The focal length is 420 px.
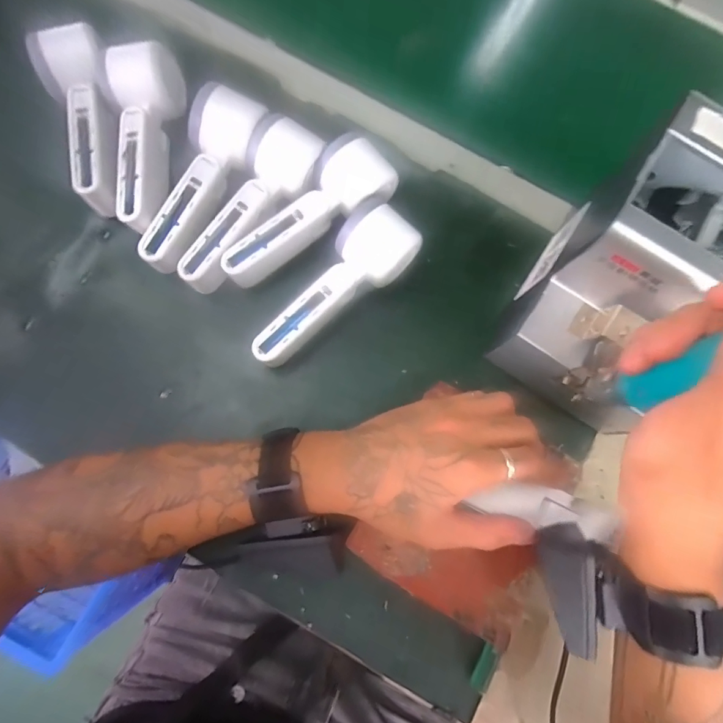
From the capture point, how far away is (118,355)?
0.398 meters

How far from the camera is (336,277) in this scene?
34.1 centimetres

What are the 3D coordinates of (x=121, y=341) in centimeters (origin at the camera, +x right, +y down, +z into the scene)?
(-22.7, -1.9, 39.9)

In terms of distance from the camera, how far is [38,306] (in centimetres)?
35.9

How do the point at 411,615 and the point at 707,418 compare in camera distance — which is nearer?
the point at 707,418

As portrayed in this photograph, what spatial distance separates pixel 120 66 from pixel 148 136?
2.26 inches

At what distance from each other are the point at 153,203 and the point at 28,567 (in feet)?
0.894

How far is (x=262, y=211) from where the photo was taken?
1.161ft

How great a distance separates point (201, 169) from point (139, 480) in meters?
0.251

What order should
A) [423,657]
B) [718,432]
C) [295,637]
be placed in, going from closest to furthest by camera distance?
[718,432], [423,657], [295,637]

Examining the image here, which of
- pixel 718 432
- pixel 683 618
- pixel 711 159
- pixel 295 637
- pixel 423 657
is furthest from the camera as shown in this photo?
pixel 295 637

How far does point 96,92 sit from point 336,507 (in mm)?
387

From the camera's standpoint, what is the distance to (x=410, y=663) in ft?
1.054

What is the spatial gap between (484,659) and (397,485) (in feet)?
0.560

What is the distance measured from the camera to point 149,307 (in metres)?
0.400

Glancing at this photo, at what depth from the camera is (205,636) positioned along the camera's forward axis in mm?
434

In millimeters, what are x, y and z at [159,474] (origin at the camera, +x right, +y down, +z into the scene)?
(-133, 75, 279)

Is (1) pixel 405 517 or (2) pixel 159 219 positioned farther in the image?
(2) pixel 159 219

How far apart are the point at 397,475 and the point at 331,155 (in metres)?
0.262

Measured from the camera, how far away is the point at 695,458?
0.591 feet

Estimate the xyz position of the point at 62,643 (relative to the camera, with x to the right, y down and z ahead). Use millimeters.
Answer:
(-415, 392, 586)

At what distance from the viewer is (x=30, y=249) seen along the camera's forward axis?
1.207ft

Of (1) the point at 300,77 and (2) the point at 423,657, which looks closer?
(2) the point at 423,657
